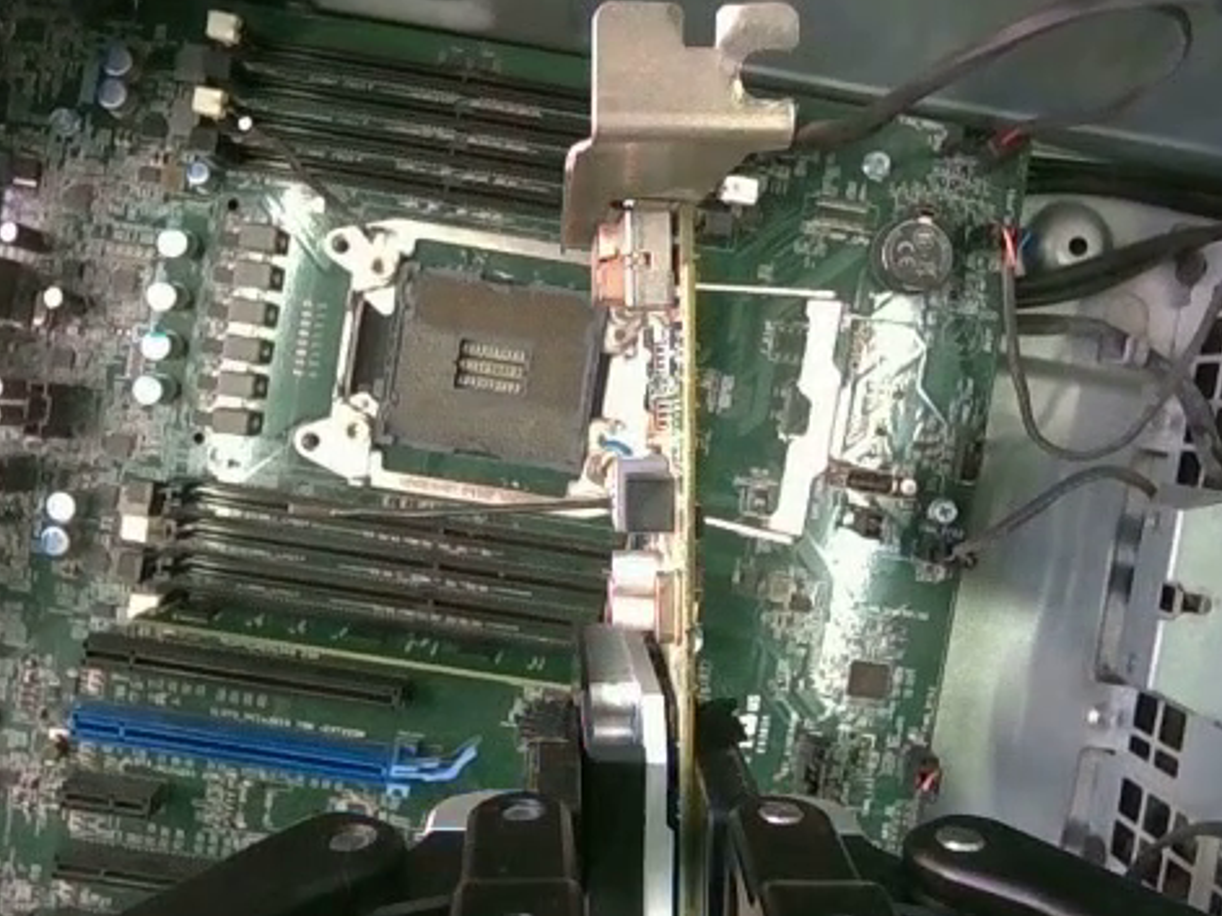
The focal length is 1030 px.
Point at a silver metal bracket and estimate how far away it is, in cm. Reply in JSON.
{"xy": [675, 118], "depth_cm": 12.0}
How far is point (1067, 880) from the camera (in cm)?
9.4
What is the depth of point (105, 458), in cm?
28.8
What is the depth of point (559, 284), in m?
0.29
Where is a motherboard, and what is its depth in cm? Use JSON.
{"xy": [307, 416], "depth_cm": 28.9}
